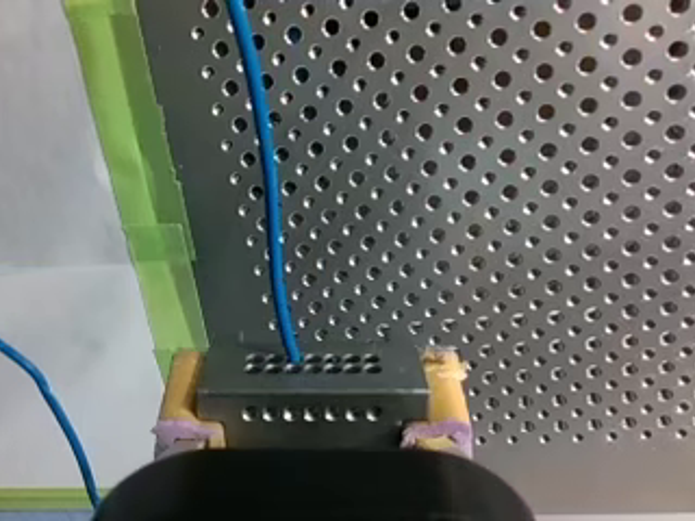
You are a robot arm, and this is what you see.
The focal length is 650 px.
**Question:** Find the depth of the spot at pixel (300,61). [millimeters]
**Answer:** 343 mm.

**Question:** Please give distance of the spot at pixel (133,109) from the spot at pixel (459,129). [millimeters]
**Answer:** 181 mm.

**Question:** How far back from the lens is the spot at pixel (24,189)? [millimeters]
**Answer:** 402 mm.

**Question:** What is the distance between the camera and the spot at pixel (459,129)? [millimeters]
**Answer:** 354 mm.

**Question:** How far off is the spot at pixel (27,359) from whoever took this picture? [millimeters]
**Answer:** 463 mm.

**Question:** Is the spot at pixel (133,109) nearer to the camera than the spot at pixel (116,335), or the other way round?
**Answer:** The spot at pixel (133,109).

